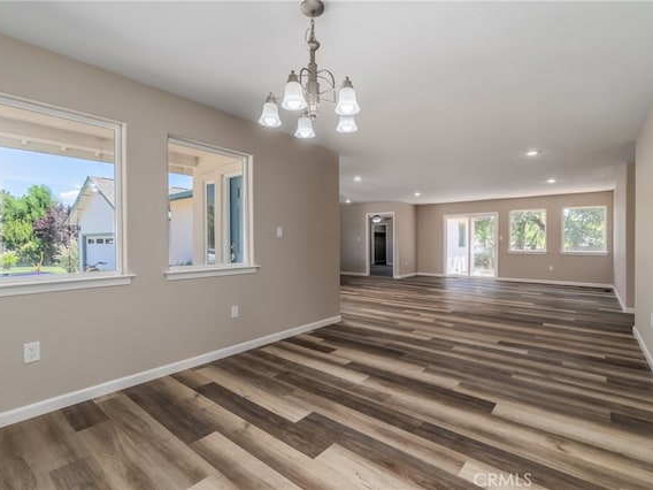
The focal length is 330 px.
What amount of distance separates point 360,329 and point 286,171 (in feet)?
7.13

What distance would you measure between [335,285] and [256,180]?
6.12ft

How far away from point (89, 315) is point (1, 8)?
1883mm

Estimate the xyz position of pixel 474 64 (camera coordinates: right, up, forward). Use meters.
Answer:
(1.02, 1.24, 2.29)

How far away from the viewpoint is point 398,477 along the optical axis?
159cm

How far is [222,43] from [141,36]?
0.48 m

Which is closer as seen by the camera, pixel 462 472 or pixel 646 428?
pixel 462 472

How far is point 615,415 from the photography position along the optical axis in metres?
2.14

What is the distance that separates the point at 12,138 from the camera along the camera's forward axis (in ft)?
7.09

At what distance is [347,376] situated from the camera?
278 cm

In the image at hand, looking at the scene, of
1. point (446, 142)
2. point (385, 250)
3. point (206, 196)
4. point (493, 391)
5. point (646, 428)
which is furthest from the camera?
point (385, 250)

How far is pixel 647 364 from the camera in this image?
9.90 ft

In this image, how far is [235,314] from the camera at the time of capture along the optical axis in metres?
3.36

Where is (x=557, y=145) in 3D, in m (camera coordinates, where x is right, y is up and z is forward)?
(2.89, 1.25, 4.17)

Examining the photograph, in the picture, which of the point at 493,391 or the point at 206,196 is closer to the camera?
the point at 493,391

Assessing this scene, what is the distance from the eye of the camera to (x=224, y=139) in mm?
3233

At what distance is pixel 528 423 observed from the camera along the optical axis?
205 cm

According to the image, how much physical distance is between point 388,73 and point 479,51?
23.9 inches

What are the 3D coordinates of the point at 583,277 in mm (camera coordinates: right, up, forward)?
(6154, -788, 7966)

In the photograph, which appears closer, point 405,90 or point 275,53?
point 275,53

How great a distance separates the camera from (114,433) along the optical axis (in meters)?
1.97

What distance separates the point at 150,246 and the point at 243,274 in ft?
3.16

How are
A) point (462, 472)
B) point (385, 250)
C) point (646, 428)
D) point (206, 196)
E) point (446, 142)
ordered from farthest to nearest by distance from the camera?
point (385, 250)
point (446, 142)
point (206, 196)
point (646, 428)
point (462, 472)
